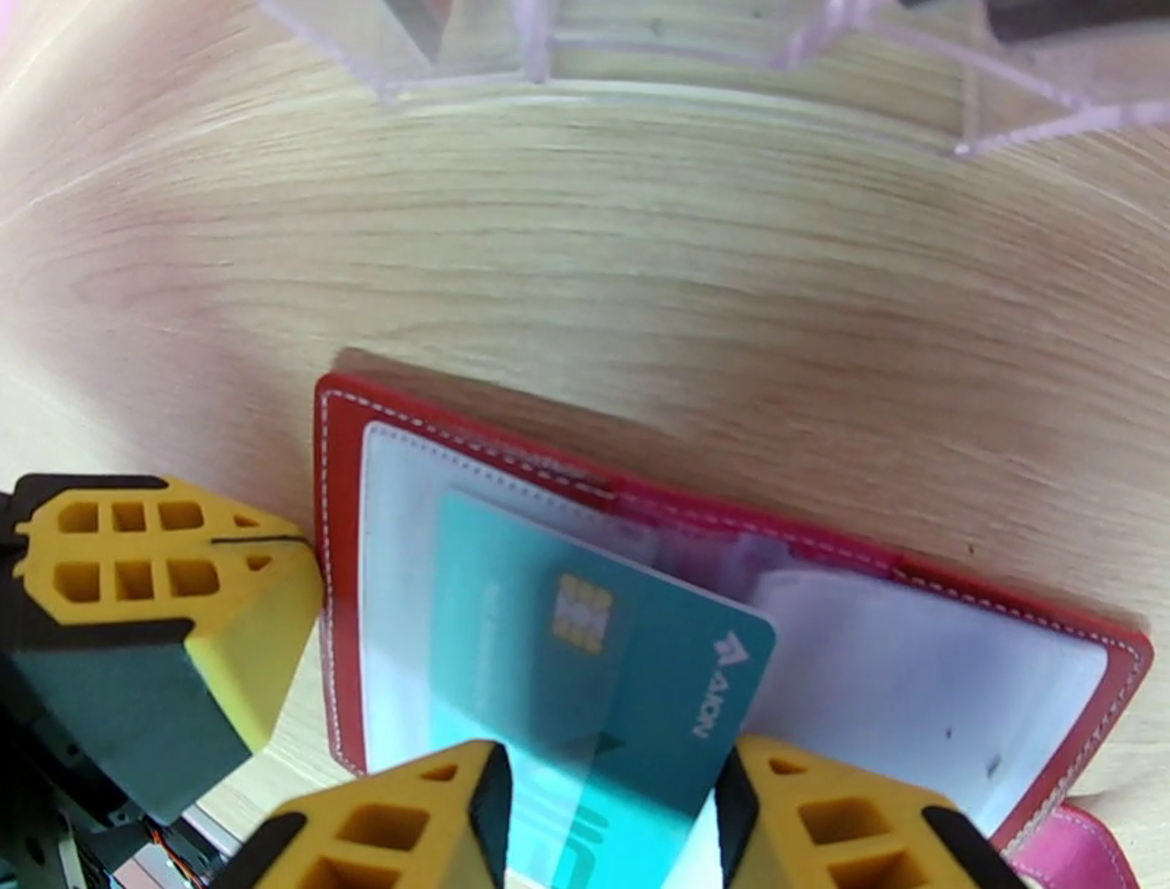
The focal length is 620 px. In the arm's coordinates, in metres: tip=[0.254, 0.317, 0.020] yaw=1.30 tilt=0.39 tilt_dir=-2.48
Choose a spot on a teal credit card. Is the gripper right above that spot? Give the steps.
Teal credit card: pixel (614, 674)
Spot straight below the gripper: (619, 762)
Gap right in the image ≈ 0.000 m
Gap up in the image ≈ 0.016 m
Image right, in the arm's axes = (cos(yaw), sin(yaw)) = (cos(1.30), sin(1.30)) = (0.267, 0.964)
Image up, in the arm's axes = (-sin(yaw), cos(yaw)) = (-0.964, 0.267)
Move = gap right · image right + gap up · image up = 0.000 · (0.267, 0.964) + 0.016 · (-0.964, 0.267) = (-0.015, 0.004) m
New position = tip + move = (0.254, 0.317) + (-0.015, 0.004) = (0.239, 0.321) m
Distance to move = √((-0.015)² + 0.004²) = 0.016 m
Lined up (within 0.02 m)? 0.016 < 0.02, so yes
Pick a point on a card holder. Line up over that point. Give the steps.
Card holder: pixel (973, 689)
Spot straight below the gripper: (619, 762)
Gap right in the image ≈ 0.056 m
Gap up in the image ≈ 0.015 m
Image right, in the arm's axes = (cos(yaw), sin(yaw)) = (cos(1.30), sin(1.30)) = (0.267, 0.964)
Image up, in the arm's axes = (-sin(yaw), cos(yaw)) = (-0.964, 0.267)
Move = gap right · image right + gap up · image up = 0.056 · (0.267, 0.964) + 0.015 · (-0.964, 0.267) = (0.000, 0.058) m
New position = tip + move = (0.254, 0.317) + (0.000, 0.058) = (0.254, 0.375) m
Distance to move = √(0.000² + 0.058²) = 0.058 m
Lined up before moving (within 0.02 m)? 0.058 ≥ 0.02, so no
